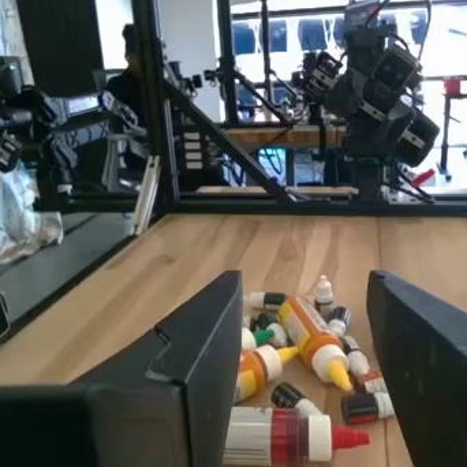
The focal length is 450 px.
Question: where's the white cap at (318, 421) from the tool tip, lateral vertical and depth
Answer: Right 1.8 cm, then down 16.6 cm, then forward 12.6 cm.

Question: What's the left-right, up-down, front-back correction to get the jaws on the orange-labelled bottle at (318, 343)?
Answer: Right 2.6 cm, then down 16.7 cm, then forward 21.1 cm.

